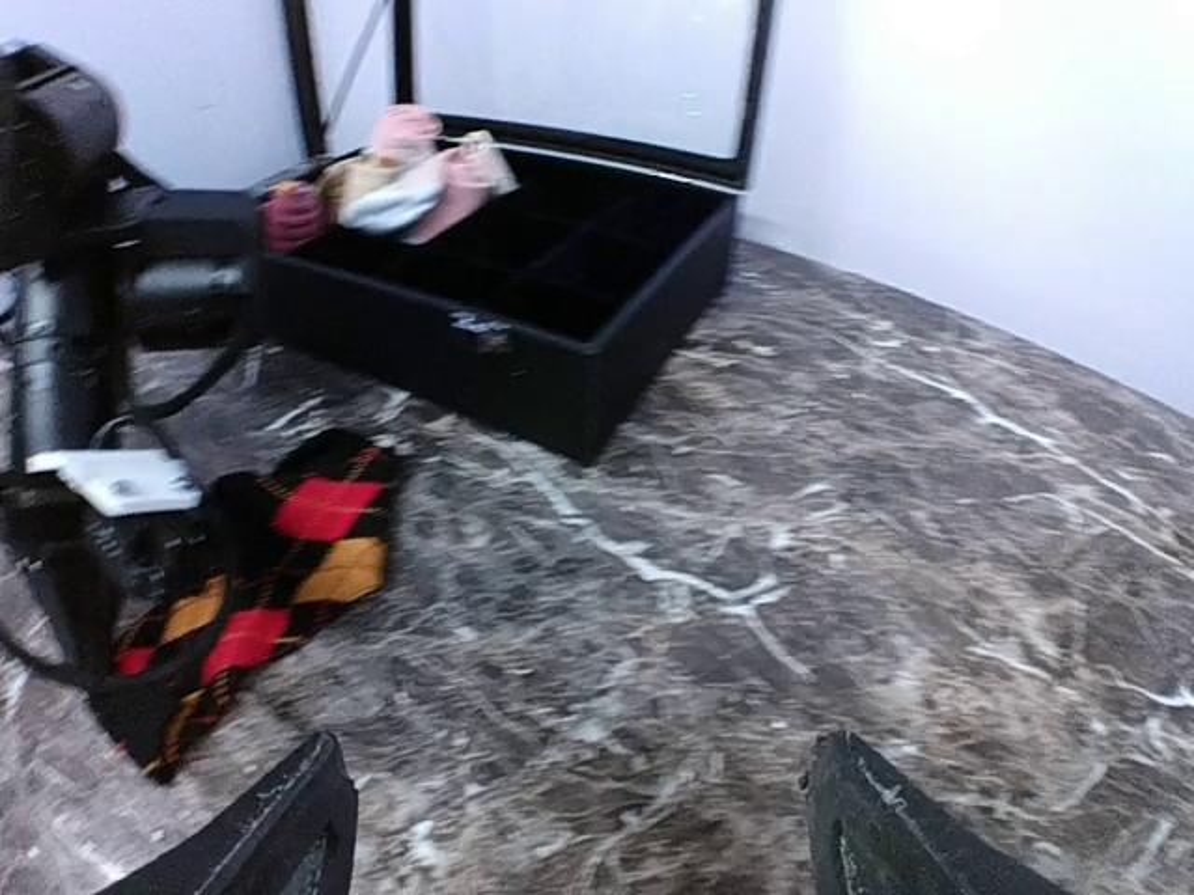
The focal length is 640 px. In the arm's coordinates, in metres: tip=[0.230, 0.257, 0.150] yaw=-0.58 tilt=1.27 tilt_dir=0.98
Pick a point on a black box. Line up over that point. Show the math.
Black box: pixel (528, 344)
Spot straight below the gripper: (568, 889)
Error right in the image ≈ -0.025 m
Error up in the image ≈ 0.224 m
Image right, in the arm's axes = (cos(yaw), sin(yaw)) = (cos(-0.58), sin(-0.58)) = (0.836, -0.548)
Image up, in the arm's axes = (-sin(yaw), cos(yaw)) = (0.548, 0.836)
Move = error right · image right + error up · image up = -0.025 · (0.836, -0.548) + 0.224 · (0.548, 0.836) = (0.102, 0.201) m
Target = tip + move = (0.230, 0.257) + (0.102, 0.201) = (0.332, 0.458) m
Distance to move = √(0.102² + 0.201²) = 0.225 m
Lined up already (within 0.02 m)? 0.225 ≥ 0.02, so no
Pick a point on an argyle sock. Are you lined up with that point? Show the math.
Argyle sock: pixel (312, 521)
Spot straight below the gripper: (568, 889)
Error right in the image ≈ -0.124 m
Error up in the image ≈ 0.149 m
Image right, in the arm's axes = (cos(yaw), sin(yaw)) = (cos(-0.58), sin(-0.58)) = (0.836, -0.548)
Image up, in the arm's axes = (-sin(yaw), cos(yaw)) = (0.548, 0.836)
Move = error right · image right + error up · image up = -0.124 · (0.836, -0.548) + 0.149 · (0.548, 0.836) = (-0.022, 0.193) m
Target = tip + move = (0.230, 0.257) + (-0.022, 0.193) = (0.208, 0.450) m
Distance to move = √((-0.022)² + 0.193²) = 0.194 m
Lined up (within 0.02 m)? 0.194 ≥ 0.02, so no
